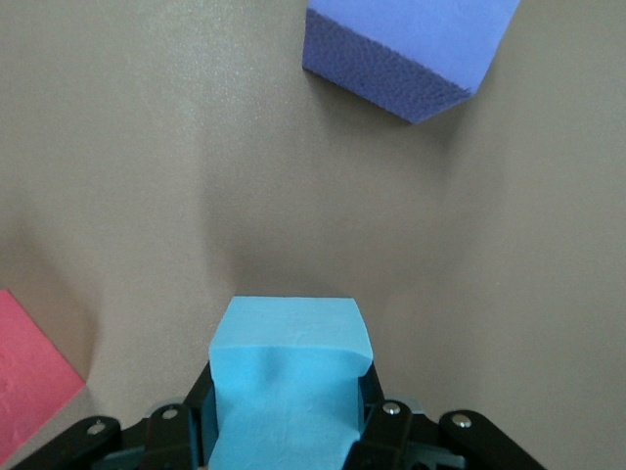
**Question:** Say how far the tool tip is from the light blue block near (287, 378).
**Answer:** 1.5 inches

